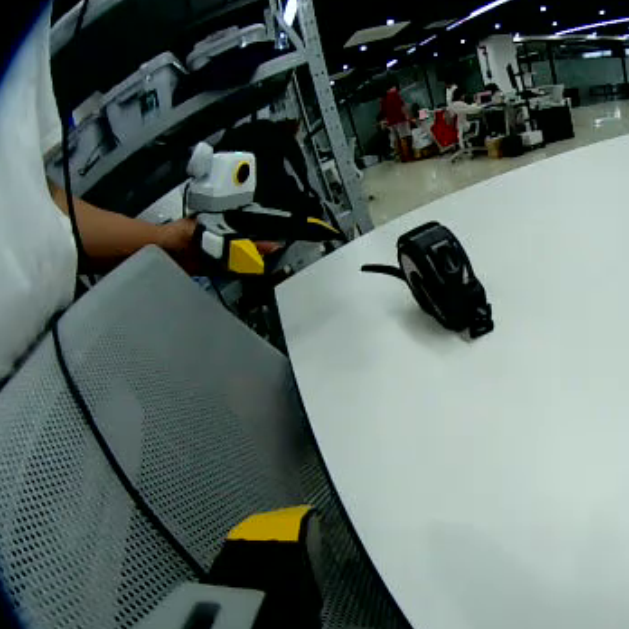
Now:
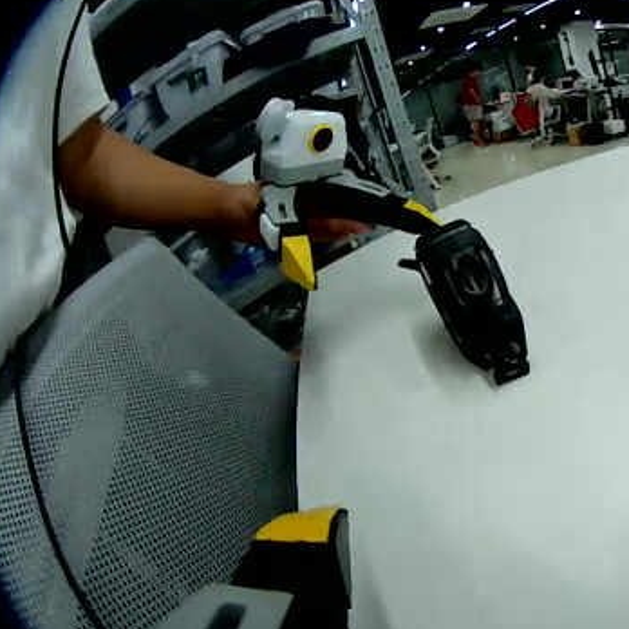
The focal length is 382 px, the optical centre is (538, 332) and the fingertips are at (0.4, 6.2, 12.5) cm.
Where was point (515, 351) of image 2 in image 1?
[482, 314]
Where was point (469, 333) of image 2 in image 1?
[446, 304]
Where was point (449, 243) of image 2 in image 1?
[427, 238]
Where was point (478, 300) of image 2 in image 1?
[454, 278]
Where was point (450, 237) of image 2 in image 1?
[427, 234]
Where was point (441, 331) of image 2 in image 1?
[416, 312]
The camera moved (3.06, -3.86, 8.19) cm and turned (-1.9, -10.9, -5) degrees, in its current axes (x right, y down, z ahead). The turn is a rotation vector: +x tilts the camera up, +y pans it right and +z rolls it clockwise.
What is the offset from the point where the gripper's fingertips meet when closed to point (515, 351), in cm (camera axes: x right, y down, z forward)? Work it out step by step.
In image 1: (482, 314)
Lens distortion: small
With the camera's turn undone = (482, 314) rotated by (1.9, 10.9, 5) degrees = (557, 300)
Shift in y = 300 - 351 = -51 px
Pixels from centre = 300 - 332 = -32 px
Depth = (focal length × move down - pixels from centre × move ahead) / shift = (382 × (-3.86) - (-32) × 8.19) / (-51) = (-1474.52 - (-262.08)) / (-51) = -1212.44 / (-51) = 23.8 cm
Right of the camera = (x - centre x) × depth / focal length = (515 - 538) × 23.8 / 382 = -1.4 cm
Down from the camera = (y - centre y) × depth / focal length = (351 - 332) × 23.8 / 382 = 1.2 cm
Offset = (right, down, depth) - fingertips = (-1.4, 1.2, 23.8) - (0.4, 6.2, 12.5) = (-1.8, -5.0, 11.3) cm
Would the fingertips close on that exact spot? no
